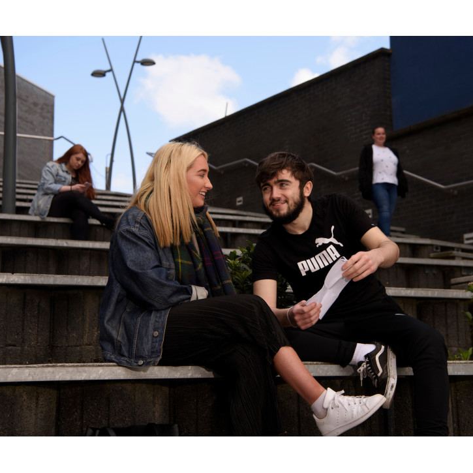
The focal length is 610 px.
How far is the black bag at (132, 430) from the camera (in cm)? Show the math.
Endpoints: (86, 430), (178, 430)
True size ≈ 29.8 cm
Size in pixels = 178 − 86 = 92 px
Distance from the camera = focal length × true size / size in pixels = 610 × 29.8 / 92 = 197.6 cm
